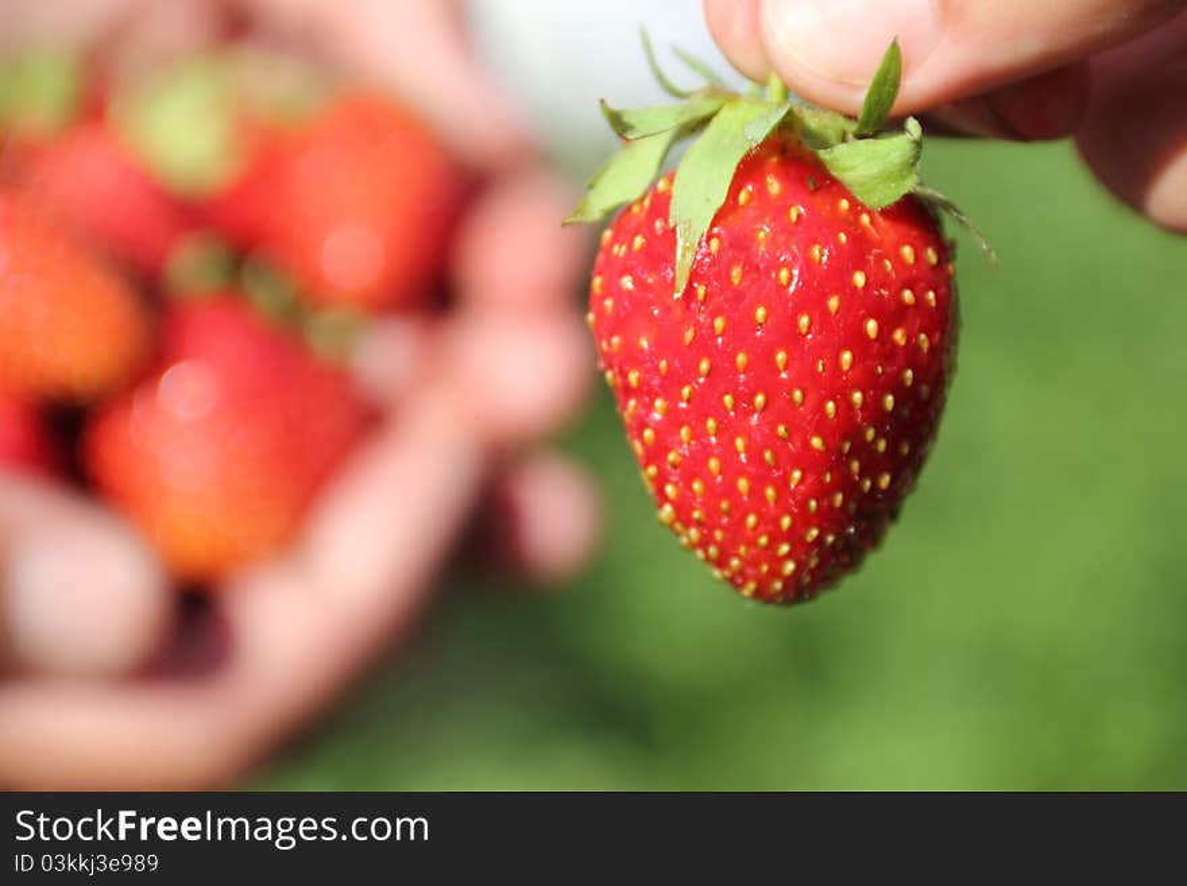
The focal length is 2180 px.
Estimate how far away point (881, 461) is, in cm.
18.8
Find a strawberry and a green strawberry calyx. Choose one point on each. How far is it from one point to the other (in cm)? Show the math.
Strawberry: at (773, 335), depth ~ 18.2 cm
Green strawberry calyx: at (743, 130), depth ~ 17.8 cm
Gap across the image ~ 1.7 cm
Depth gap = 18.2 - 17.8 = 0.4 cm
Distance = sqrt(gap across the image**2 + depth gap**2) = sqrt(1.7**2 + 0.4**2) = 1.7 cm
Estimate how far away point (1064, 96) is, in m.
0.207
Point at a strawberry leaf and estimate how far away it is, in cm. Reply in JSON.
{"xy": [714, 171], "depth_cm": 17.9}
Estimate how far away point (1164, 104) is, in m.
0.216
